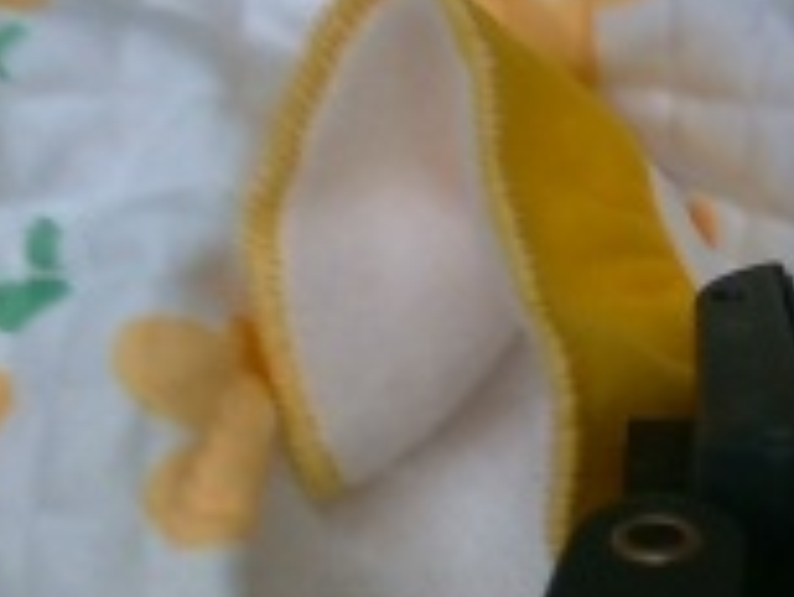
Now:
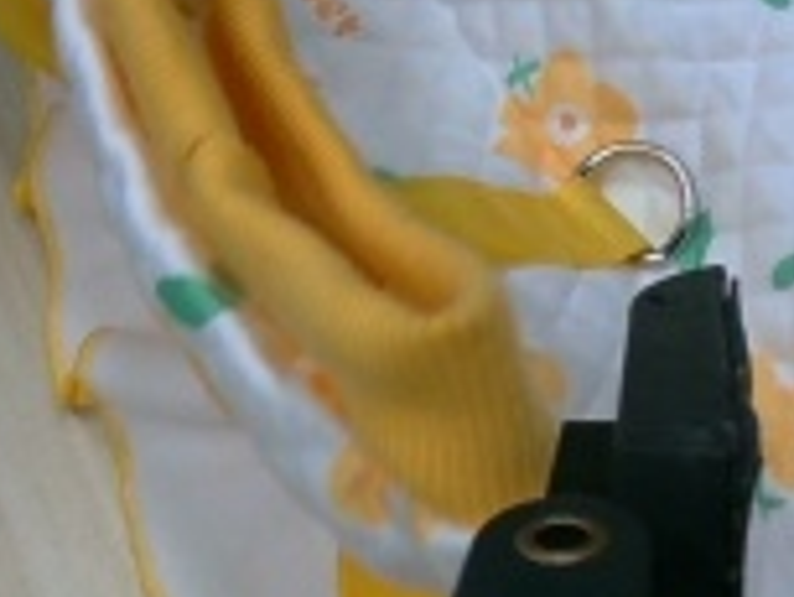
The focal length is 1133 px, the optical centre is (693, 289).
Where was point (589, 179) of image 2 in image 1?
moved
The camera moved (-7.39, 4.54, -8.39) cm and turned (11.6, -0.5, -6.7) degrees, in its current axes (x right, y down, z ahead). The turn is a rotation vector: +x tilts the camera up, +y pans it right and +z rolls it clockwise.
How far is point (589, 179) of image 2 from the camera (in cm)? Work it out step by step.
In image 1: it moved, so can't triangulate
Estimated depth ≈ 20.8 cm
